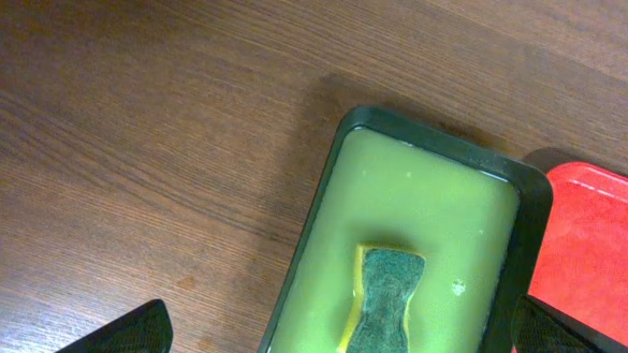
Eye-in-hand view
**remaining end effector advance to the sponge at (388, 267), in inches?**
6.1 in

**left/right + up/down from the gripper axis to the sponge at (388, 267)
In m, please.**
right 0.035 m; down 0.104 m

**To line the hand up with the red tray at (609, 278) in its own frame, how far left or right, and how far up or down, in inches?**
right 9.9 in; down 5.7 in

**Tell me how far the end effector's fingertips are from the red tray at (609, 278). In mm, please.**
345 mm

